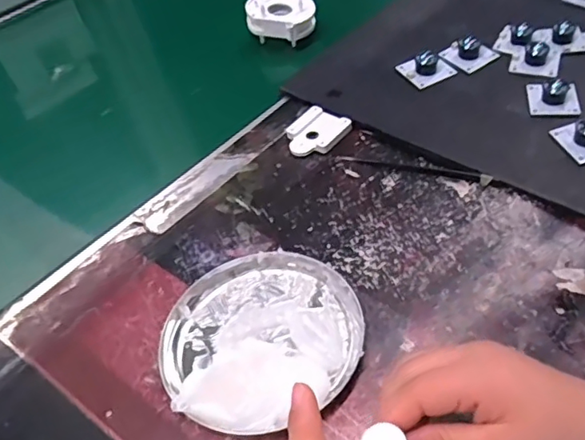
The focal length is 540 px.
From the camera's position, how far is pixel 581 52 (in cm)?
51.1

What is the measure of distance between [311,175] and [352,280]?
0.114 m

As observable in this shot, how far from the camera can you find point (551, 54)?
51.0 cm

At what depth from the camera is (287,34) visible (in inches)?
22.93

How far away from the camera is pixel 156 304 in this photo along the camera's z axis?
0.398m

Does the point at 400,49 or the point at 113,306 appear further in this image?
the point at 400,49

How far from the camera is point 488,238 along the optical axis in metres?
0.389

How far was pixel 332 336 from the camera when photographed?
13.95 inches

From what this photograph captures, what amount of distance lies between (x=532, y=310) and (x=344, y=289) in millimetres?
127

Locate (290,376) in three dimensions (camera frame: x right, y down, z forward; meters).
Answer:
(-0.001, 0.095, 0.329)

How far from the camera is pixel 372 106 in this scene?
19.54 inches

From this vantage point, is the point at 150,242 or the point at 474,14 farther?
the point at 474,14

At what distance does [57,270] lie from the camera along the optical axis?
436 millimetres

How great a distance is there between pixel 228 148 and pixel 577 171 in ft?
0.964

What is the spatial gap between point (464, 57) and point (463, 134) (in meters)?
0.117

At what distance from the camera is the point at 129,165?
1.051 meters

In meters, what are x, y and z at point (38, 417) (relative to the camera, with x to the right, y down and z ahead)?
(-0.156, 0.123, 0.356)

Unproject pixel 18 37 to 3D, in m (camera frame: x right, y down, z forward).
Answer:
(-0.340, -0.229, 0.762)

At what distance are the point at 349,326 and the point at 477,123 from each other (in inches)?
8.70

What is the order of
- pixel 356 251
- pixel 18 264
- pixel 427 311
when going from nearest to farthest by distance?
pixel 427 311 → pixel 356 251 → pixel 18 264

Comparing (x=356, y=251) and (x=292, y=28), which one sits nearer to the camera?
(x=356, y=251)

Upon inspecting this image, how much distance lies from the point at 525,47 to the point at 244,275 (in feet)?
1.137

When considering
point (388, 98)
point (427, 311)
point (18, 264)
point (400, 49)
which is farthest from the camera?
point (400, 49)
